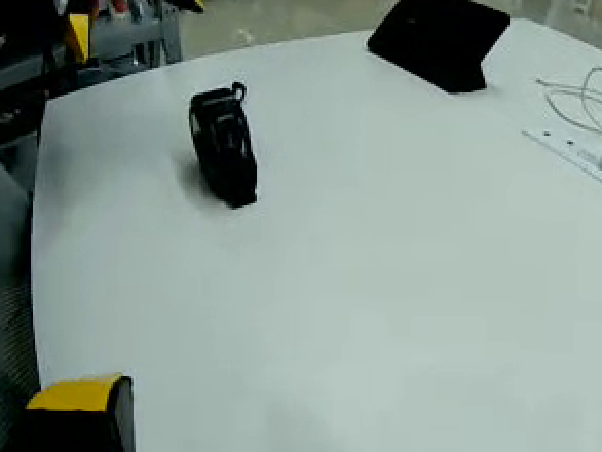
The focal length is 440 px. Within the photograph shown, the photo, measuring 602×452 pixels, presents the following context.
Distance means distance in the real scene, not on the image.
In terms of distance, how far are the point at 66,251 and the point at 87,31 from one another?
0.216 m

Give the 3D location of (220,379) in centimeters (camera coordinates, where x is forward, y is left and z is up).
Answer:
(27.0, 5.4, -10.0)

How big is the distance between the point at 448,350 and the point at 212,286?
0.179m

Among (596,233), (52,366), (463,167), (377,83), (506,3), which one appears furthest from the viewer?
(506,3)

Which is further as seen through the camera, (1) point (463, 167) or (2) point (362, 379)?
(1) point (463, 167)

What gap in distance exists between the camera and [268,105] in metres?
0.556

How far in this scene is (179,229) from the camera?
1.245ft

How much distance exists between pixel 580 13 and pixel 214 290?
5788 millimetres

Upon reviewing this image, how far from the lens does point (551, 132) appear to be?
50.2 centimetres

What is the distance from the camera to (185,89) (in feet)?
1.986

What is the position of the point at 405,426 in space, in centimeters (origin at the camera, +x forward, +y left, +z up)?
(23.9, -5.8, -12.3)

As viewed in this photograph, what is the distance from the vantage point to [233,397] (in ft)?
0.852

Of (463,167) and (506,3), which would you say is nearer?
(463,167)

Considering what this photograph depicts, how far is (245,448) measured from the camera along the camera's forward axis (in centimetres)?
23.3

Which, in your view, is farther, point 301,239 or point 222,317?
point 301,239

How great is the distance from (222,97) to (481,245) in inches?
10.42

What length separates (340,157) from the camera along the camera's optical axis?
0.460m

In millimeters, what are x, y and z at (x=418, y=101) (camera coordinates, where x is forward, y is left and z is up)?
(562, -158, 169)

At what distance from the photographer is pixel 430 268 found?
33.6 centimetres

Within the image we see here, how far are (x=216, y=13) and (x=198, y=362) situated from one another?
4.039m

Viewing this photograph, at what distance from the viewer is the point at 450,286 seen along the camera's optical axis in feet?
1.055

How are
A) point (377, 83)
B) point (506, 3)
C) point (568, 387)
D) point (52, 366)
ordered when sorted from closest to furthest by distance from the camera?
point (568, 387) → point (52, 366) → point (377, 83) → point (506, 3)

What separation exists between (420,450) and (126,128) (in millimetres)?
486
